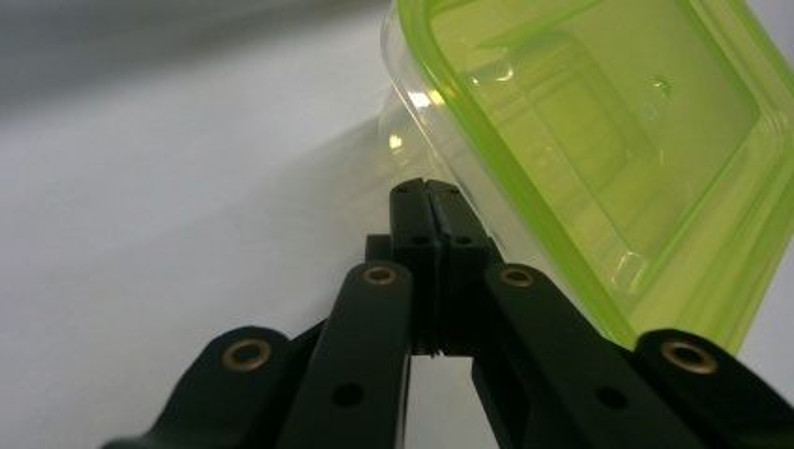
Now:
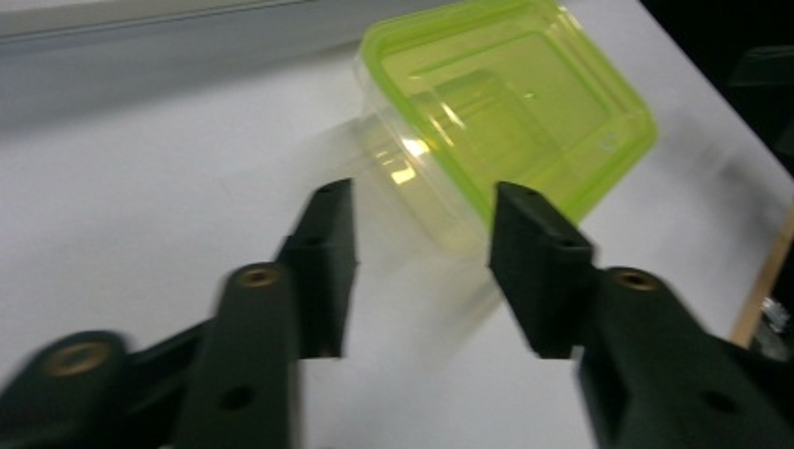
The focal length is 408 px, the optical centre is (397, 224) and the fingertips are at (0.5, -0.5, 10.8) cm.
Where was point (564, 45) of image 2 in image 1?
[700, 6]
